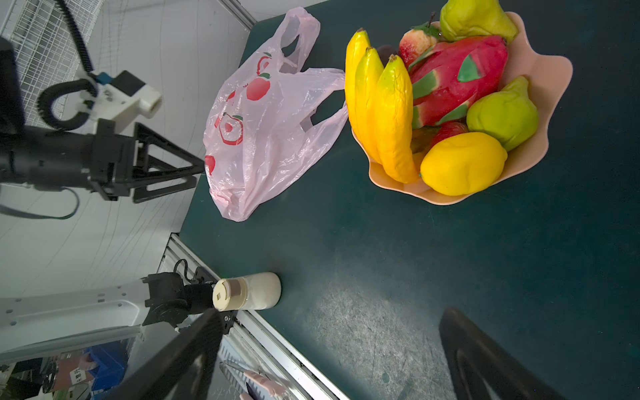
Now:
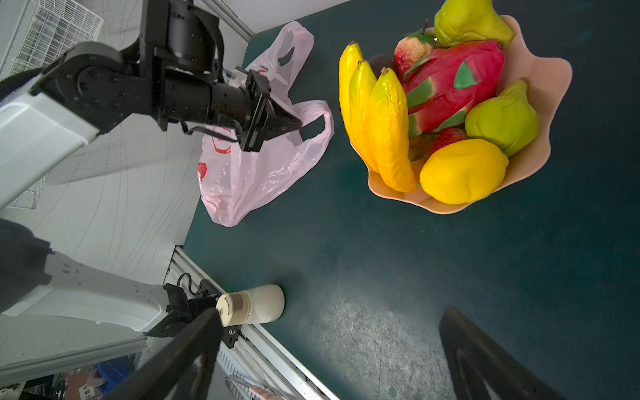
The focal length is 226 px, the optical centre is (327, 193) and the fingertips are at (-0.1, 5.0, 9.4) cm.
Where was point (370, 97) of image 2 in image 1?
[376, 84]
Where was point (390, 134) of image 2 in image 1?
[395, 122]
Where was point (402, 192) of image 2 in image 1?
[402, 183]
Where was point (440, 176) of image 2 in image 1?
[441, 167]
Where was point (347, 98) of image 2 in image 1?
[353, 86]
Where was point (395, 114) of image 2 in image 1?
[401, 102]
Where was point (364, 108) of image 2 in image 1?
[370, 95]
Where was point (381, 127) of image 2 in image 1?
[386, 115]
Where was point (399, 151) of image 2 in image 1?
[403, 140]
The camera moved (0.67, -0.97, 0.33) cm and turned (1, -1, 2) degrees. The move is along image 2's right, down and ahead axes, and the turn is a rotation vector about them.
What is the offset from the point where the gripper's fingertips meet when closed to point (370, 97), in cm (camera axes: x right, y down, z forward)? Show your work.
Match in image 1: (376, 84)
Lens distortion: small, but non-square pixels can throw off triangulation
Depth ≈ 20.1 cm
Right of the camera ≈ 3.8 cm
Down from the camera ≈ -8.1 cm
Offset = (right, down, depth) − fingertips = (3.8, -8.1, 20.1) − (-0.1, 5.0, 9.4) = (3.9, -13.1, 10.7) cm
Between the fingers? no
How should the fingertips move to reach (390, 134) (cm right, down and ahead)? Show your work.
Match in image 1: (395, 122)
Lens distortion: small
Without the rotation = (395, 122) rotated by (-1, 1, -2) degrees = (396, 124)
Disparity in y = 124 − 134 = -10 px
Pixels from centre = 124 − 193 = -69 px
Depth = (focal length × move down − pixels from centre × move ahead) ÷ disparity = (226 × (-0.97) − (-69) × 0.33) ÷ (-10) = (-219.22 − (-22.77)) ÷ (-10) = -196.45 ÷ (-10) = 19.6 cm
Right of the camera ≈ 5.4 cm
Down from the camera ≈ -4.9 cm
Offset = (right, down, depth) − fingertips = (5.4, -4.9, 19.6) − (-0.1, 5.0, 9.4) = (5.5, -9.9, 10.2) cm
Between the fingers? no
